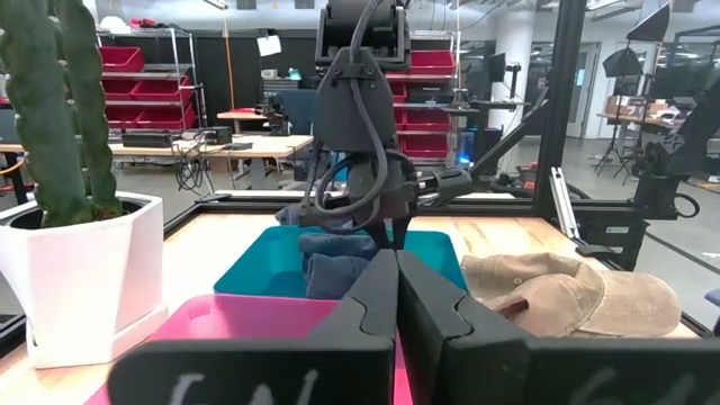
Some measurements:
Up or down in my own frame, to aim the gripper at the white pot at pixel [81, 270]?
In the gripper's own frame, pointing straight at the white pot at pixel [81, 270] requires the gripper to move down.
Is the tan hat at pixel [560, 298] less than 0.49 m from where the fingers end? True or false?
True.
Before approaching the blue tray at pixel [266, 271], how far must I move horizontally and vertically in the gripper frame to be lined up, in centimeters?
To center the blue tray at pixel [266, 271] on the tool axis, the gripper moves 14.0 cm left and 19.2 cm down.
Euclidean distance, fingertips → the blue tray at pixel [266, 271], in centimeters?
About 40.4 cm from the blue tray at pixel [266, 271].
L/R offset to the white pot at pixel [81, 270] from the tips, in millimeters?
Approximately 269 mm left.
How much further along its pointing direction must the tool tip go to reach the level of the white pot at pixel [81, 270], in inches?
Around 7.6 in to go.
